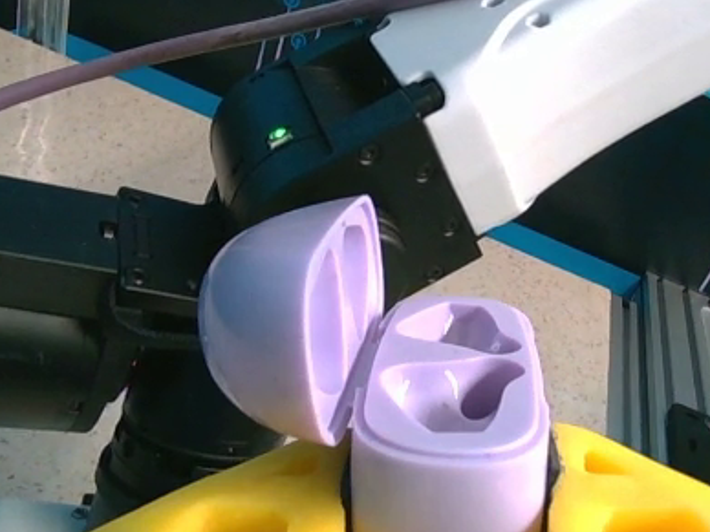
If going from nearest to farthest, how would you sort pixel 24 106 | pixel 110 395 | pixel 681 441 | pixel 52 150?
pixel 110 395, pixel 681 441, pixel 52 150, pixel 24 106

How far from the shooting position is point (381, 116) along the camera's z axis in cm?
18.3

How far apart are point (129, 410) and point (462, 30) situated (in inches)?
6.17

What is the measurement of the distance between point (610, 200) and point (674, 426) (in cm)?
26.2

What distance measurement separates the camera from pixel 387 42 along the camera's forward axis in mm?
205

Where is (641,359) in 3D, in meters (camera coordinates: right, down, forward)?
(0.261, 0.085, 0.630)

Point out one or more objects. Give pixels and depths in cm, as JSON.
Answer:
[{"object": "lavender charging case", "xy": [456, 386], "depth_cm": 8.2}]

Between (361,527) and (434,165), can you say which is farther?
(434,165)

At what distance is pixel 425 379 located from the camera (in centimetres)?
8.2

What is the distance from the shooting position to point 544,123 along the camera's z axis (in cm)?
19.6

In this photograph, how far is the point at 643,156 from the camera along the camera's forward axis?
682 mm

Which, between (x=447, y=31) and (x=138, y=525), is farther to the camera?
(x=447, y=31)

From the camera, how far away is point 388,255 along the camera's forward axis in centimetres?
18.7

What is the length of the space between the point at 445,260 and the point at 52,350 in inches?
4.34

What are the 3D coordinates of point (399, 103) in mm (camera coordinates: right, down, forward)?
(12, -42, 183)

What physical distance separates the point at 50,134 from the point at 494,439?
0.66 m

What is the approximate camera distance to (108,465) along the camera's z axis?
9.80 inches

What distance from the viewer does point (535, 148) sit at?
19.9 cm
